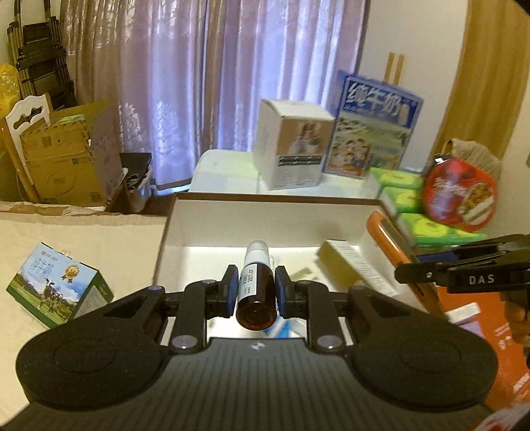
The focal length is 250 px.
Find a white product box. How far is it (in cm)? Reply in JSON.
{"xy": [291, 143], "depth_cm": 50.6}
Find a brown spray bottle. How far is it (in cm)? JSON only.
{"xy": [257, 292], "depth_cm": 11.5}
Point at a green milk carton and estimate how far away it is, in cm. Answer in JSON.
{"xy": [60, 285], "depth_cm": 44.7}
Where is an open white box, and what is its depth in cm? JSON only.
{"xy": [232, 215], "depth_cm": 38.0}
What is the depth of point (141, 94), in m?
1.294
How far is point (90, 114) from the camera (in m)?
0.773
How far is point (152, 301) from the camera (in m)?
0.081
